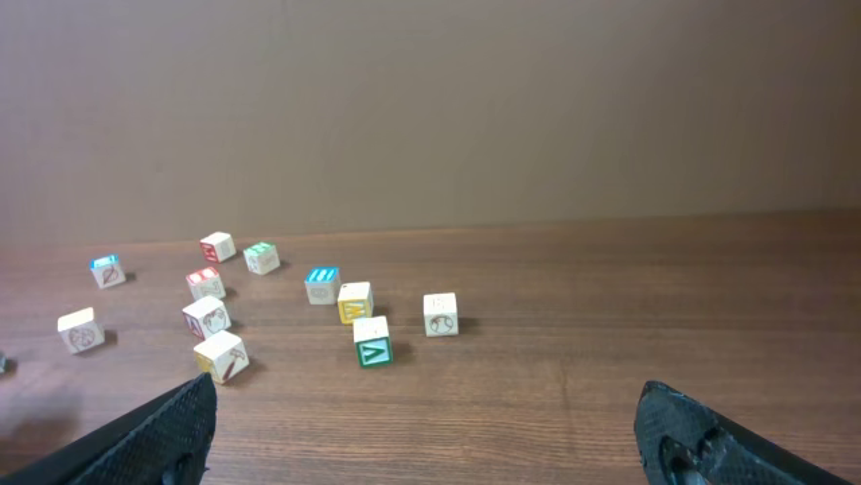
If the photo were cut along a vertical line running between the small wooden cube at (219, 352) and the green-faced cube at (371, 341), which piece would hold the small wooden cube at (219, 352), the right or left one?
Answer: Left.
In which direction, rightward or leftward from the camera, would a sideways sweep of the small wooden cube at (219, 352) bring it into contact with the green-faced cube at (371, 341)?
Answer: Rightward.
